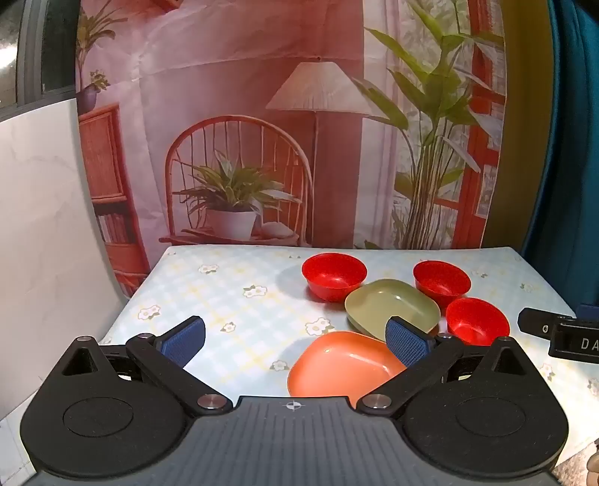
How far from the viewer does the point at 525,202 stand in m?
0.666

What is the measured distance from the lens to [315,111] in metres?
0.589

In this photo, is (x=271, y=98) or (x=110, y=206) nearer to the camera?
(x=271, y=98)

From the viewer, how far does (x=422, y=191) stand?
65.3cm

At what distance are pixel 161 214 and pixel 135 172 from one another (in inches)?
6.01

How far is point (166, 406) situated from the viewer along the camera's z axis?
5.4cm

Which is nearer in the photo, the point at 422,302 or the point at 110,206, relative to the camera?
the point at 422,302

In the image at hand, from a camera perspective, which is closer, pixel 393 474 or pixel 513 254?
pixel 393 474

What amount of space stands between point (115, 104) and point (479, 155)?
1.001m

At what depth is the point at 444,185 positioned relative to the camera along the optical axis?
2.082ft

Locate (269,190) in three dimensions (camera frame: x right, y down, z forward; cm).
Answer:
(-6.3, -15.7, 70.1)

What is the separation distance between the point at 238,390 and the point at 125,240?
2.375 feet

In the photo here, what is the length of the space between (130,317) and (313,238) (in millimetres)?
501

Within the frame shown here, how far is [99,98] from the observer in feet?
1.917

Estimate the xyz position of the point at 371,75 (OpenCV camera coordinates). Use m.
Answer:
(0.175, -0.403, 0.530)

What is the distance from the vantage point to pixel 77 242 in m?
0.835

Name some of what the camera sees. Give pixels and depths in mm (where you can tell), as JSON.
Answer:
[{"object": "orange plate", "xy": [343, 368], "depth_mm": 359}, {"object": "green plate", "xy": [391, 308], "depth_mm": 467}, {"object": "printed backdrop", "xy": [262, 131], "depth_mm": 625}, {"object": "red bowls", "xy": [333, 275], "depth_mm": 547}, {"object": "table", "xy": [225, 292], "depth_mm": 524}, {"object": "white board", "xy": [37, 224]}]

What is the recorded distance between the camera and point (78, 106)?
0.595 meters
